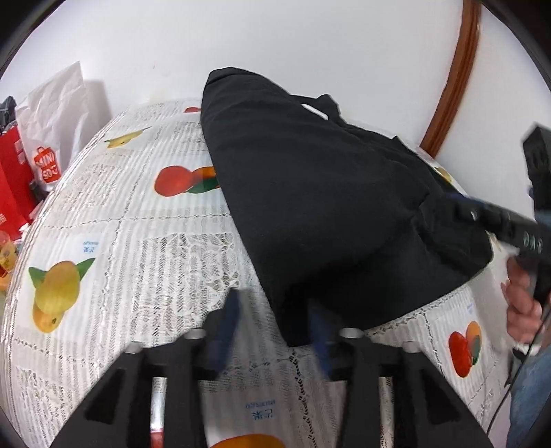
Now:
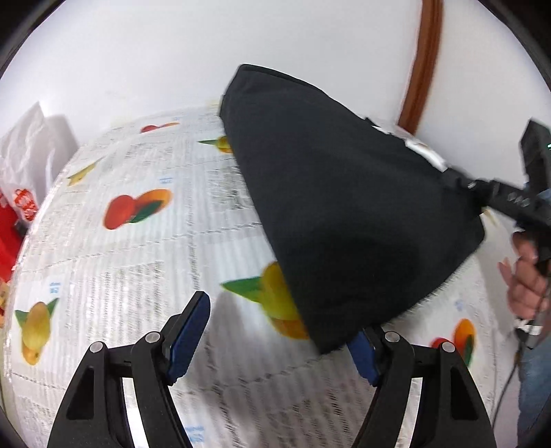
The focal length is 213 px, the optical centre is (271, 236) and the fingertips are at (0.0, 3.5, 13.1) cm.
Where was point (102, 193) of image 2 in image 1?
[149, 161]
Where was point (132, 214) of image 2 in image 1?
[190, 185]
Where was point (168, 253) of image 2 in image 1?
[233, 226]
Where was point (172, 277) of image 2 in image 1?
[240, 248]
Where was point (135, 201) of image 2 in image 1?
[192, 173]
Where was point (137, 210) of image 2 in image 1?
[196, 182]
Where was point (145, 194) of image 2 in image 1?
[203, 169]
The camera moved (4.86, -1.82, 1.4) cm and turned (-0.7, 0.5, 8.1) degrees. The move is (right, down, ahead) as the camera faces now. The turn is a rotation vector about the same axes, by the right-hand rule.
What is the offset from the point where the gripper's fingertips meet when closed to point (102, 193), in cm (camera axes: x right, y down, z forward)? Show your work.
In image 1: (149, 161)
Lens distortion: too large to triangulate
Depth ≈ 19.1 cm
Right of the camera ≈ -20.3 cm
Down from the camera ≈ -5.1 cm
Offset = (right, down, depth) - fingertips = (-20.3, -5.1, 19.1) - (0.0, 3.5, 13.1) = (-20.3, -8.6, 6.0) cm
Between the fingers? no
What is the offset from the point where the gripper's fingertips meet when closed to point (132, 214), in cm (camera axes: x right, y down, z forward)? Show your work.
In image 1: (190, 185)
Lens distortion: too large to triangulate
Depth ≈ 17.2 cm
Right of the camera ≈ -13.3 cm
Down from the camera ≈ -2.0 cm
Offset = (right, down, depth) - fingertips = (-13.3, -2.0, 17.2) - (0.0, 3.5, 13.1) = (-13.3, -5.5, 4.1) cm
Between the fingers? no
